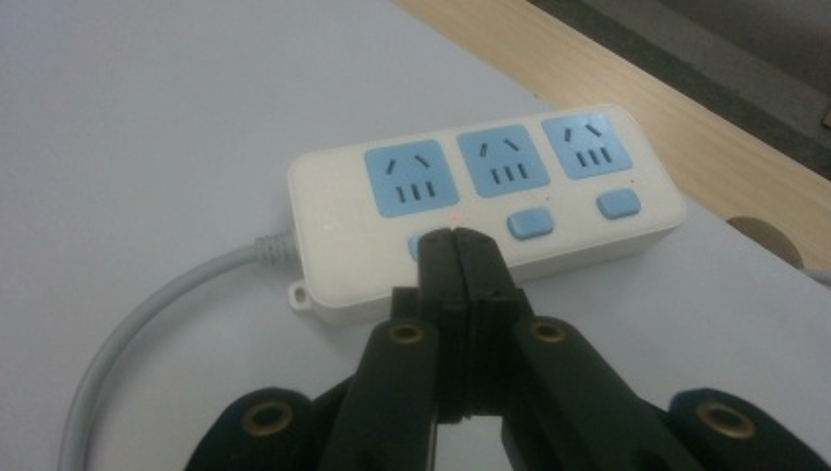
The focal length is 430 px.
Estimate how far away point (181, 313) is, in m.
0.178
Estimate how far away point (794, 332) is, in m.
0.198
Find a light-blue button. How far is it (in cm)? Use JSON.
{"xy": [530, 222], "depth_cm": 17.4}
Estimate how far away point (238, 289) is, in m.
0.184
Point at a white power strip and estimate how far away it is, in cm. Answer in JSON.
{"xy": [551, 181], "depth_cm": 18.6}
